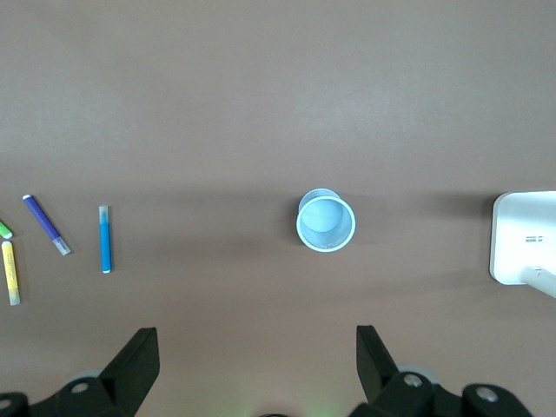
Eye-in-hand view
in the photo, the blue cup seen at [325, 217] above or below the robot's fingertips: above
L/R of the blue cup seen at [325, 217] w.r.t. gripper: right
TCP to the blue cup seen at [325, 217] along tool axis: 17 inches
